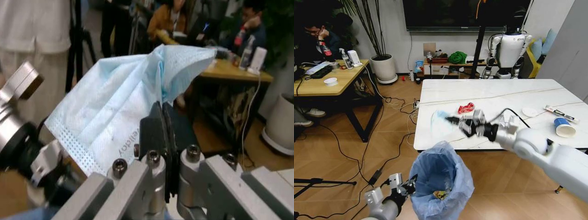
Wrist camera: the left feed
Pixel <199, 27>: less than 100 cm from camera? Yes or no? no
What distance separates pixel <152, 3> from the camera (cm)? 272.4 cm
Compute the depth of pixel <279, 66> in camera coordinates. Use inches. 91.4 in
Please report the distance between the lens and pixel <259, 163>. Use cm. 184.2 cm
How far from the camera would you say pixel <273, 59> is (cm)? 221.5 cm
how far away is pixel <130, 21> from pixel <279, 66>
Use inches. 88.4 in
